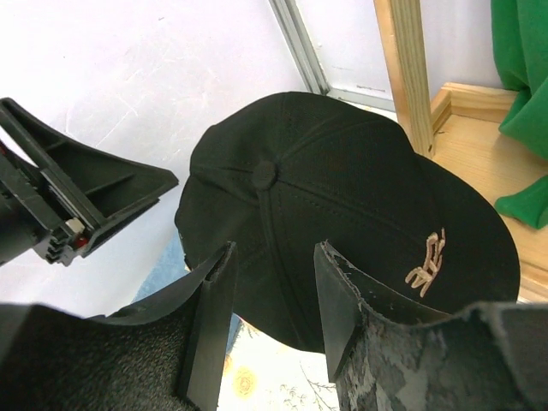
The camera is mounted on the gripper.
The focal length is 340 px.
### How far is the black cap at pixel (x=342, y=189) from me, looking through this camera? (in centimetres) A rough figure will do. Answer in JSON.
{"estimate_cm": 17}

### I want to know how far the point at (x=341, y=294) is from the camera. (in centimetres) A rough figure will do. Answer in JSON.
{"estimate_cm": 9}

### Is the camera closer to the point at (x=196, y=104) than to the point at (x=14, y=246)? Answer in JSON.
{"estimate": false}

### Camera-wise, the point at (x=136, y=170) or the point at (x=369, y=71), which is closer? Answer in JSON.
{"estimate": "point at (x=136, y=170)"}

